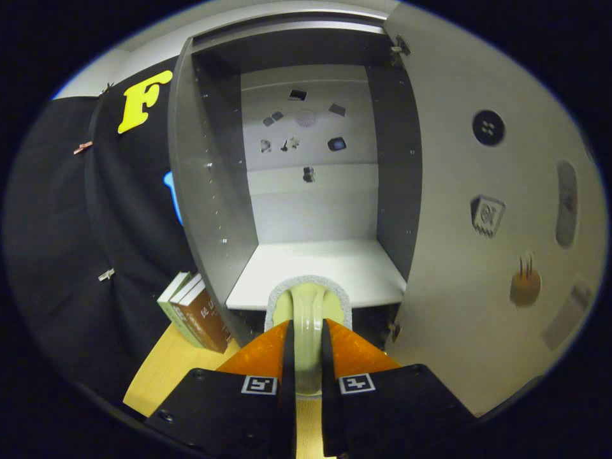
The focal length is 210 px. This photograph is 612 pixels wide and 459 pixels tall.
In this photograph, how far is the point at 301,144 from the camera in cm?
50.2

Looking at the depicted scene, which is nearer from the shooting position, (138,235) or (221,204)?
(221,204)

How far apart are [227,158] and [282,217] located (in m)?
0.253

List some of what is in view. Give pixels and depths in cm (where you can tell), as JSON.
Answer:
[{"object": "light wooden tabletop", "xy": [169, 370], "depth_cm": 40.4}, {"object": "back panel", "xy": [309, 153], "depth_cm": 51.1}, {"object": "pale green handle", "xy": [308, 319]}, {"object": "cabinet door", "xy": [487, 210]}]

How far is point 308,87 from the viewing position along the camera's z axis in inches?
17.03

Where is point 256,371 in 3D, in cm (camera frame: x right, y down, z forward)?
(-2.4, 7.7, 7.5)

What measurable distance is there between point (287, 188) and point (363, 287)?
348 millimetres

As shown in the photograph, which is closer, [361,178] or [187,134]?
[187,134]

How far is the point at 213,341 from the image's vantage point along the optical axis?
47.7 centimetres

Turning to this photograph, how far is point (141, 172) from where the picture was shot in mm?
580

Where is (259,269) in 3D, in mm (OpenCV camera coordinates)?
(-107, 105, 459)

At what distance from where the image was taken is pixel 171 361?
1.443 feet

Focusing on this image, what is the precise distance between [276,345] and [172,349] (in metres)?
0.719

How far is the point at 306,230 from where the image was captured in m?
0.600

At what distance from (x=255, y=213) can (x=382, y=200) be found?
348 millimetres

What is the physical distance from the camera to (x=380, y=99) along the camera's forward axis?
375mm

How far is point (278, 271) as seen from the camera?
1.484 feet

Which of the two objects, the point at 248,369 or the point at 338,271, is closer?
the point at 248,369
